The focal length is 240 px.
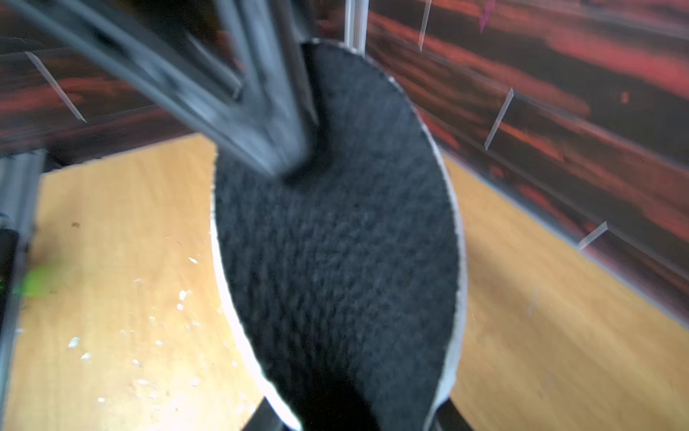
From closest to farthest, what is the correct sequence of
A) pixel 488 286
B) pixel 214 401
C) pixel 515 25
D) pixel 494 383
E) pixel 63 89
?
pixel 214 401 < pixel 494 383 < pixel 488 286 < pixel 515 25 < pixel 63 89

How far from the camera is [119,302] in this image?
0.308 metres

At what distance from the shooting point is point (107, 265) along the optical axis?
1.115ft

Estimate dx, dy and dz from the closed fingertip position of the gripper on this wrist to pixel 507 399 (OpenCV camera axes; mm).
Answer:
(174, 138, 167)

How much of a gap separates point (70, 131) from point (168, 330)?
1.637 feet

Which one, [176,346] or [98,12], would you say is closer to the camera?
[98,12]

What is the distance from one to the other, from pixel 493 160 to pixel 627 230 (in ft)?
0.703

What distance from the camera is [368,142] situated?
66 millimetres

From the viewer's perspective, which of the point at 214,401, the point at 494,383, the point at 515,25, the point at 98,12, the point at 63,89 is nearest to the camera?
the point at 98,12

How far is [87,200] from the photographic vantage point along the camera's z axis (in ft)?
1.355

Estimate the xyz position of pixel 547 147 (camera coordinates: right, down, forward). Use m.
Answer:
(0.333, -0.103, 0.401)

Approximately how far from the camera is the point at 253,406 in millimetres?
248

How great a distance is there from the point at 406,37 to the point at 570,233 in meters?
0.497

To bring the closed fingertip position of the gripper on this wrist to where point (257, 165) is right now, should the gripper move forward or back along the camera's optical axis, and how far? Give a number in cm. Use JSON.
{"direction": "back", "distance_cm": 3.3}

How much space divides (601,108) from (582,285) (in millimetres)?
236

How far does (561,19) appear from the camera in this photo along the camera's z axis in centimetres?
33.3

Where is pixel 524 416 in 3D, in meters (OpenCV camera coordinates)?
(0.188, 0.200, 0.254)

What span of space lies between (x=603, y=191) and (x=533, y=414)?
0.315 meters

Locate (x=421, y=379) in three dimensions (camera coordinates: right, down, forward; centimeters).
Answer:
(1.9, 3.9, 6.0)

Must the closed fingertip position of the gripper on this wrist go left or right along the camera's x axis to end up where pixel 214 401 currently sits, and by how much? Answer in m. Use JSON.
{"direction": "left", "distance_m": 0.138}

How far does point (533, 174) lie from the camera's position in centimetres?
43.2

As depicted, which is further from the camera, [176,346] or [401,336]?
[176,346]

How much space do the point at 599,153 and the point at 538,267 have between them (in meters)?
0.175

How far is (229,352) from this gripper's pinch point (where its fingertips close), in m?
0.249

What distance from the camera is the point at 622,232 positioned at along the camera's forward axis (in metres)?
0.362

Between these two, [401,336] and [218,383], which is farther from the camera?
[218,383]

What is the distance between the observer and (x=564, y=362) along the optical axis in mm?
289
